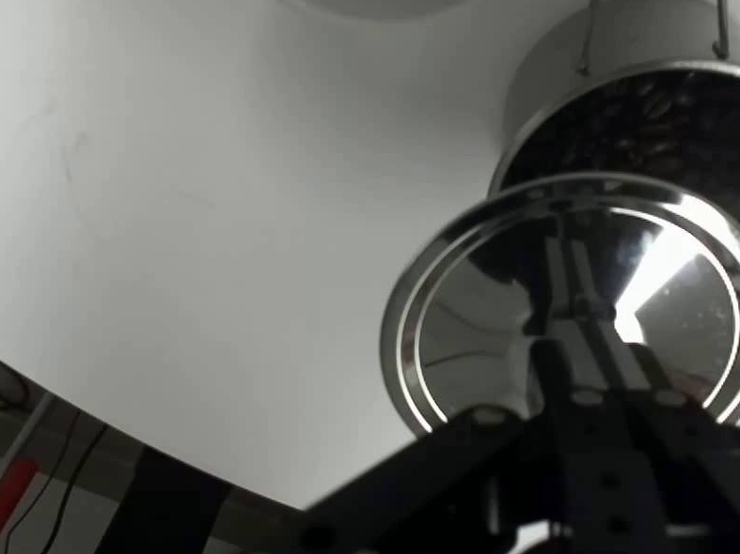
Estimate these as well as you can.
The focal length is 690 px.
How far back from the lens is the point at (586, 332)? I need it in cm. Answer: 15.4 cm
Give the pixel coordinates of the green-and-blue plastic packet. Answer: can't see any green-and-blue plastic packet
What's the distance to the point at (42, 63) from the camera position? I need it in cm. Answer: 27.8 cm
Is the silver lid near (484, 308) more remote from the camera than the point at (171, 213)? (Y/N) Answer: N
